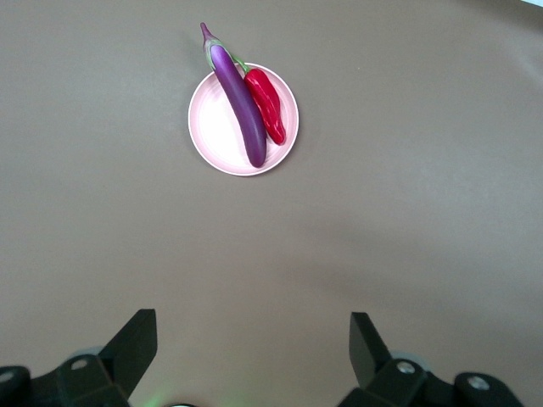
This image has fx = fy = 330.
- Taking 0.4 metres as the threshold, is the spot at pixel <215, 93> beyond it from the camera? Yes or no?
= yes
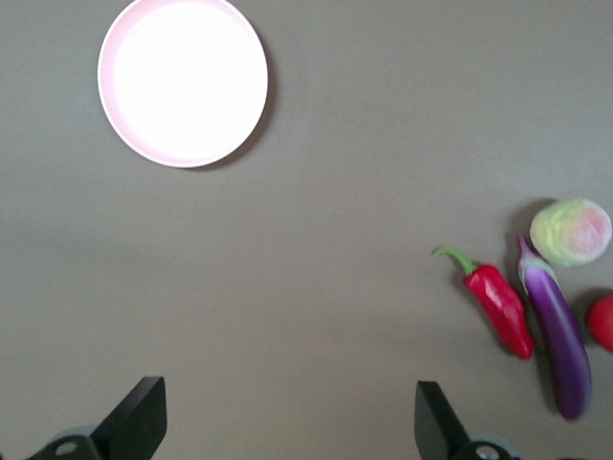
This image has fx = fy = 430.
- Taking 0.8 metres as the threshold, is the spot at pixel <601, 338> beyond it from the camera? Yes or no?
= no
